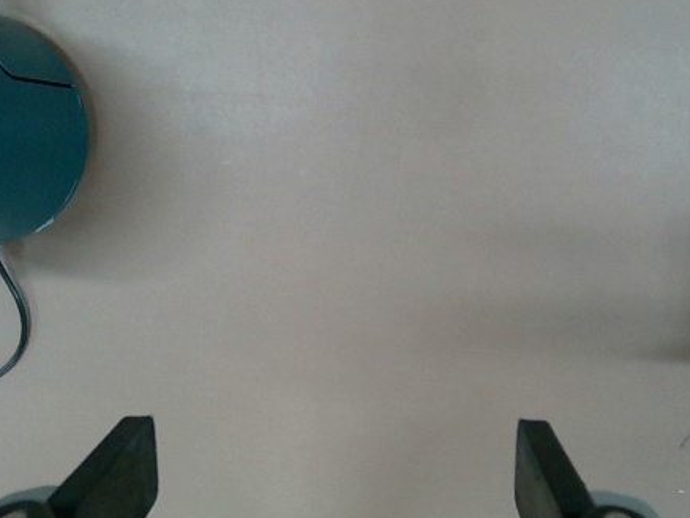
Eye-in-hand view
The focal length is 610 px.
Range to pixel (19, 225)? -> Approx. 57.3 centimetres.
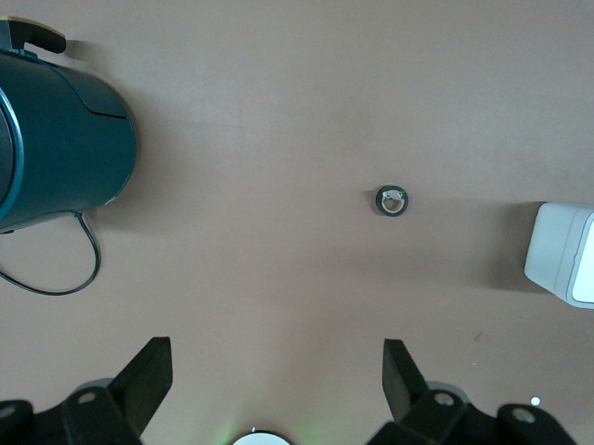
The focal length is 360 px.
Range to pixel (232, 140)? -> Approx. 60.5 centimetres.
